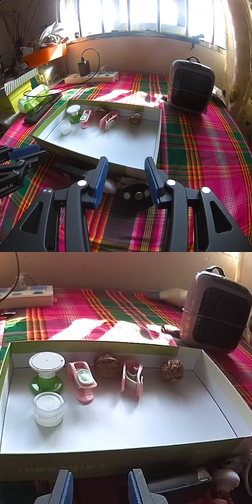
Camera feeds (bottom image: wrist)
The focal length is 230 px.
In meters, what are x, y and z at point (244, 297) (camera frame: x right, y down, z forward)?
(0.197, -0.139, 0.328)

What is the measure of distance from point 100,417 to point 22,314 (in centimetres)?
26.7

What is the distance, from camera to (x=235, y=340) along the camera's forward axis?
0.368 metres

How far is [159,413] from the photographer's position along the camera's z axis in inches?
9.02

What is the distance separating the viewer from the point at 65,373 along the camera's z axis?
0.248 meters

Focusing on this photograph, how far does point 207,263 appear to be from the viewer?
0.614m

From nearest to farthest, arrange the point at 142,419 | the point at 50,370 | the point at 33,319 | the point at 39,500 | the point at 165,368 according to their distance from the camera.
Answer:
1. the point at 39,500
2. the point at 50,370
3. the point at 142,419
4. the point at 165,368
5. the point at 33,319

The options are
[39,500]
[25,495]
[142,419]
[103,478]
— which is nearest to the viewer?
[39,500]

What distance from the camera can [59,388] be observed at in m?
0.222

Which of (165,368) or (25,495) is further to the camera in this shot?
(165,368)

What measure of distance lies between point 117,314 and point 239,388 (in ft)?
0.855

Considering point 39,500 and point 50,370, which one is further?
point 50,370

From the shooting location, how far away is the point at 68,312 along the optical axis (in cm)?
40.2

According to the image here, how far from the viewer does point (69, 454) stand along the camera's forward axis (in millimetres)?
131

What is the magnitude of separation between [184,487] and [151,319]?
36.8 centimetres

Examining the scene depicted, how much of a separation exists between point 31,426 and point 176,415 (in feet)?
0.469

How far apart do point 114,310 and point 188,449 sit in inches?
14.03

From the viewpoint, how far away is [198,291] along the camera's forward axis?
0.326 metres

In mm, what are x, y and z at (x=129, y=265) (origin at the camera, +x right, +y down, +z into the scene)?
(16, -303, 566)

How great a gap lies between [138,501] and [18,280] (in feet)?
1.502

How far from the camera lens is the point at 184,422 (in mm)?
228

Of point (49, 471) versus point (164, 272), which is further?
point (164, 272)

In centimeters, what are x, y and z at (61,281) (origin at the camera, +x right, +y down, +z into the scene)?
(-15.6, -25.3, 53.8)
